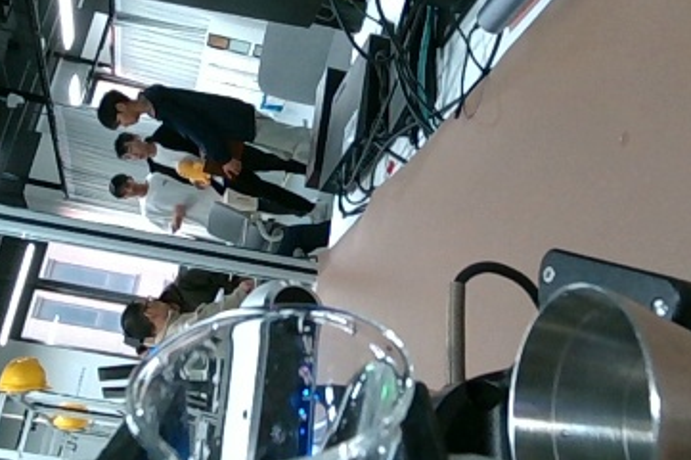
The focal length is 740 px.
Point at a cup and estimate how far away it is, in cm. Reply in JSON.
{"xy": [265, 414], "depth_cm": 15.4}
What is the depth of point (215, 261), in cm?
131.4
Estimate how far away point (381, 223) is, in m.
1.002
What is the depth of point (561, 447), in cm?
16.7
